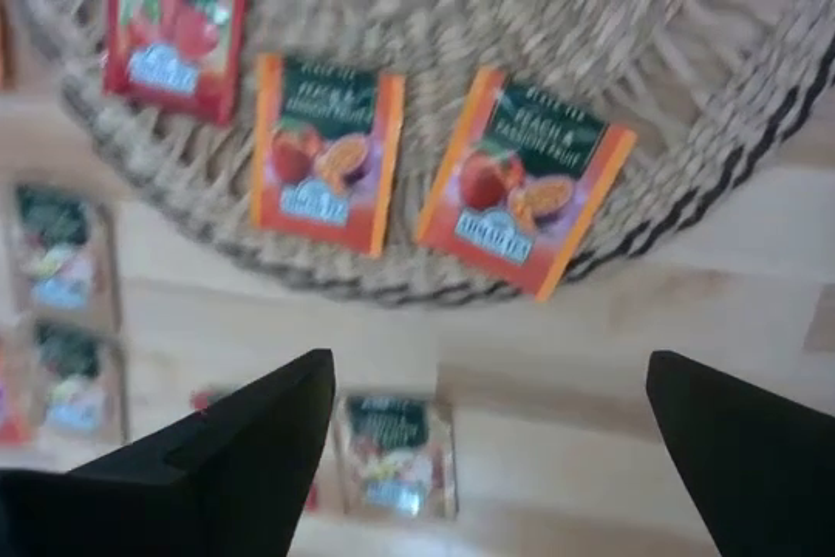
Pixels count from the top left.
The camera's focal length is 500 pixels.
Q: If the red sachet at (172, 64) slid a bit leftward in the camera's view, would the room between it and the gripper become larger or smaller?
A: larger
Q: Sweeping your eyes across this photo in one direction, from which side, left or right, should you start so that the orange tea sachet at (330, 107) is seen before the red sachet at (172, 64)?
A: right
